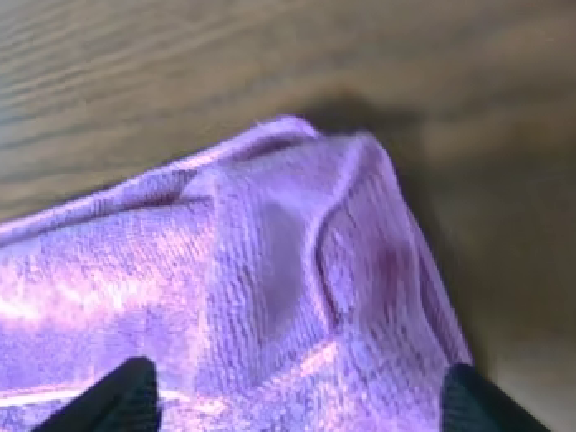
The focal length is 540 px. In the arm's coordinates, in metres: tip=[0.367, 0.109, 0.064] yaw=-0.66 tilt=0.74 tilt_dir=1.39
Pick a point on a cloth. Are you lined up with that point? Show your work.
Cloth: at (239, 267)
Going straight down, the gripper lands at: (379, 376)
Error right in the picture ≈ -0.035 m
Error up in the picture ≈ 0.029 m
Picture right, in the arm's axes = (cos(yaw), sin(yaw)) = (cos(-0.66), sin(-0.66)) = (0.790, -0.613)
Picture up, in the arm's axes = (-sin(yaw), cos(yaw)) = (0.613, 0.790)
Move = error right × picture right + error up × picture up = -0.035 × (0.790, -0.613) + 0.029 × (0.613, 0.790) = (-0.010, 0.044) m
Target = tip + move = (0.367, 0.109) + (-0.010, 0.044) = (0.357, 0.153) m
Length of the move = √((-0.010)² + 0.044²) = 0.045 m
Lined up (within 0.02 m)? 0.045 ≥ 0.02, so no
